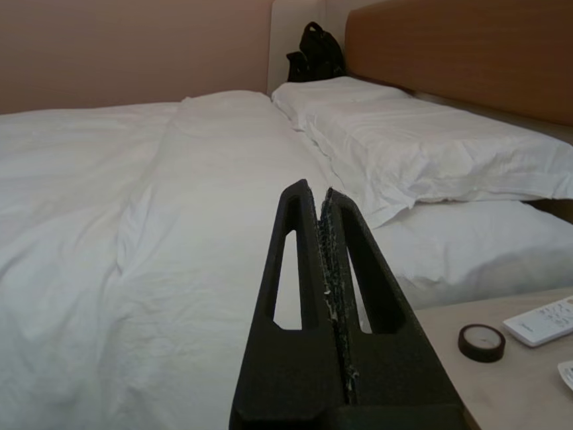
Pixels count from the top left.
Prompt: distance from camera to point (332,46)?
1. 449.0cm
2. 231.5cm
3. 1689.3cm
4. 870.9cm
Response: 2.

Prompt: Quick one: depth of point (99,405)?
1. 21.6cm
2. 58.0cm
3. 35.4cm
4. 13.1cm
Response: 2.

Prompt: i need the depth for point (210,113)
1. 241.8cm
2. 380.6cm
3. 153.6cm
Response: 3.

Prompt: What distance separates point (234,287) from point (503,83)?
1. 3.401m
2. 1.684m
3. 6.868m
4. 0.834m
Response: 4.

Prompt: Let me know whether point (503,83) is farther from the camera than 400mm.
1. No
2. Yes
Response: 2.

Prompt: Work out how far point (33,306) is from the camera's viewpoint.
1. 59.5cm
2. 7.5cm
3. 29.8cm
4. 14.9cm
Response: 1.

